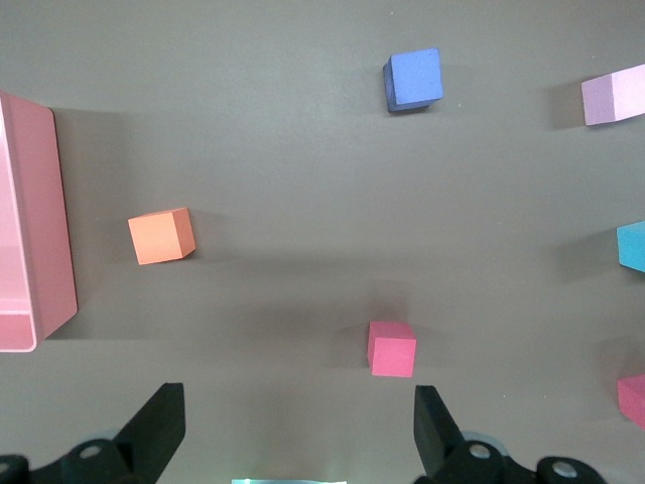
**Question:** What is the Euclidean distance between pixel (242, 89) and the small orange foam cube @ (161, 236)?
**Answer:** 8.9 inches

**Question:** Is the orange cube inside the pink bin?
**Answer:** No, the orange cube is on the grey surface outside the bin.

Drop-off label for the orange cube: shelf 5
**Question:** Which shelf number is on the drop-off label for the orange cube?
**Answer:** Shelf 5

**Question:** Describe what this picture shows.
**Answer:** Several colored cubes are spread out on a grey surface, with part of a pink bin on the left and black gripper fingers at the bottom.

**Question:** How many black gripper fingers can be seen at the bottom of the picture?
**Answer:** Two gripper fingers

